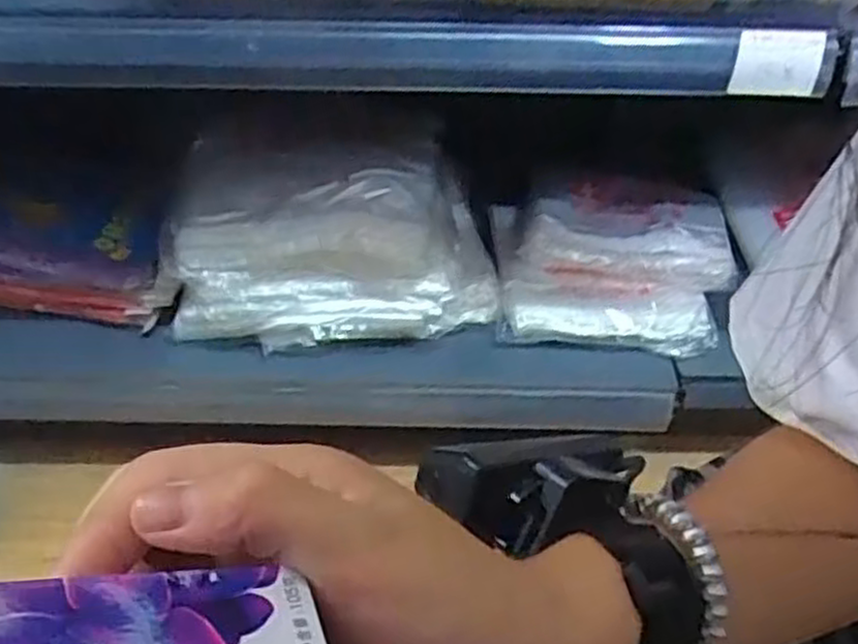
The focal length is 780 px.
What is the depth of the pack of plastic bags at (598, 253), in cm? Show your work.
Endpoints: (497, 267), (737, 267)
Real size ≈ 27.3 cm
Apparent size = 737 - 497 = 240 px
Depth = focal length × real size / apparent size = 780 × 27.3 / 240 = 88.7 cm
